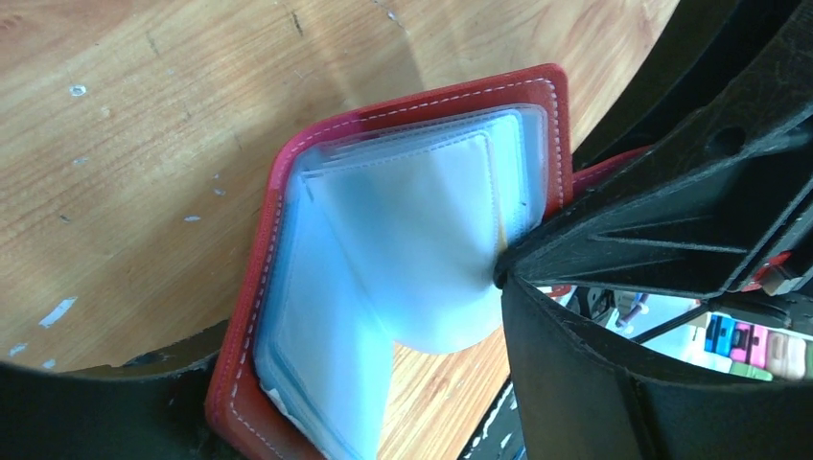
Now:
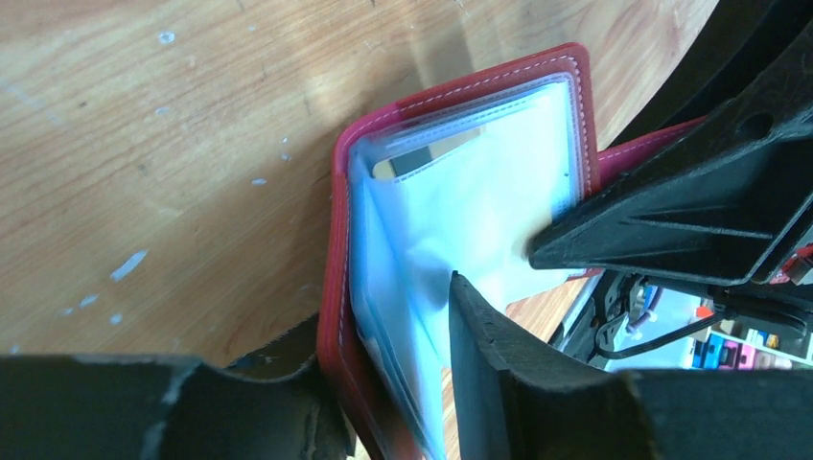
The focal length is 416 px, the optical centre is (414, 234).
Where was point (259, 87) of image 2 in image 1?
[183, 128]
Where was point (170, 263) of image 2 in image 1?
[103, 305]
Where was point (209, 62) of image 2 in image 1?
[127, 109]
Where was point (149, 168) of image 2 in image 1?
[71, 217]
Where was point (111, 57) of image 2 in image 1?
[19, 114]
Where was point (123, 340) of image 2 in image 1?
hidden
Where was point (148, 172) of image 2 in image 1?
[70, 221]
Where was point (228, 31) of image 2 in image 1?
[144, 77]
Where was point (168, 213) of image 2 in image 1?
[96, 258]
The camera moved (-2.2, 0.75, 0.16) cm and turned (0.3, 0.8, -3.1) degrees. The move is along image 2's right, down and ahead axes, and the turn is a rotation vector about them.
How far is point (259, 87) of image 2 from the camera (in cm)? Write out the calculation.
Same point in image 1: (183, 128)
Lens distortion: small
Without the rotation = (183, 128) rotated by (-0.3, -0.8, 3.1) degrees = (182, 117)
Shift in x = 182 - 259 = -77 px
Pixels from centre = 182 - 414 = -232 px
Depth = (focal length · move right - pixels from centre · move ahead) / shift = (416 · (-2.2) - (-232) · 0.16) / (-77) = (-915.2 - (-37.12)) / (-77) = -878.08 / (-77) = 11.4 cm
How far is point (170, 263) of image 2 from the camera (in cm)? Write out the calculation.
Same point in image 1: (103, 305)
Lens distortion: small
Without the rotation = (103, 305) rotated by (-0.3, -0.8, 3.1) degrees = (90, 291)
Shift in x = 90 - 170 = -80 px
Pixels from centre = 90 - 414 = -324 px
Depth = (focal length · move right - pixels from centre · move ahead) / shift = (416 · (-2.2) - (-324) · 0.16) / (-80) = (-915.2 - (-51.84)) / (-80) = -863.36 / (-80) = 10.8 cm
